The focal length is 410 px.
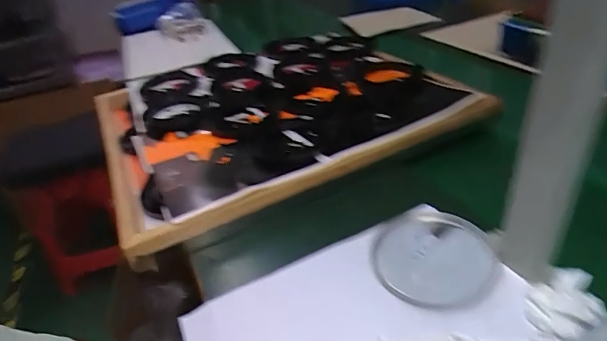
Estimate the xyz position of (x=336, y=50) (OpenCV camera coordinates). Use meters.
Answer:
(0.079, -0.289, 0.990)

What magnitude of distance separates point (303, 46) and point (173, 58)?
620 millimetres

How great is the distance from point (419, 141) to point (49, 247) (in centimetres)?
148.4

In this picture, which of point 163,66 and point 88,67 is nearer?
point 163,66

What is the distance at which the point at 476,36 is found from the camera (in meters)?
1.185

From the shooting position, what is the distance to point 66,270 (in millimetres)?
1510

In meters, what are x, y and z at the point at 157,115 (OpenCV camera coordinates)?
(-0.265, -0.100, 0.747)

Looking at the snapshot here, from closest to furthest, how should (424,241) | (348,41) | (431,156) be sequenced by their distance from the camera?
(424,241), (431,156), (348,41)

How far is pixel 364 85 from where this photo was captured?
76.5 centimetres

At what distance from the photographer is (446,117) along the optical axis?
2.099 ft

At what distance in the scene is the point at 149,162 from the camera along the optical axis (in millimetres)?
676

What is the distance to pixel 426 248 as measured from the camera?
0.471 metres

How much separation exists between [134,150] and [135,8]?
3.232 feet

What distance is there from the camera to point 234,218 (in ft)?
1.716

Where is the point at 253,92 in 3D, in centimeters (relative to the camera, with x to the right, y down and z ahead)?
(-10.0, -15.6, 81.5)

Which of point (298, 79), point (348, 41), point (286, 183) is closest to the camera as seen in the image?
point (286, 183)

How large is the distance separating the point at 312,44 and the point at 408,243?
66.3cm

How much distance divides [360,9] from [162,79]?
763 mm

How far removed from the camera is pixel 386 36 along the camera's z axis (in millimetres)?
1210

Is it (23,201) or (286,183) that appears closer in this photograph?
(286,183)

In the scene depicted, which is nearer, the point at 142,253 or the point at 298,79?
the point at 142,253

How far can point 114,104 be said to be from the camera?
84.7cm

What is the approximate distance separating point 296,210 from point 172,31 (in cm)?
109.8
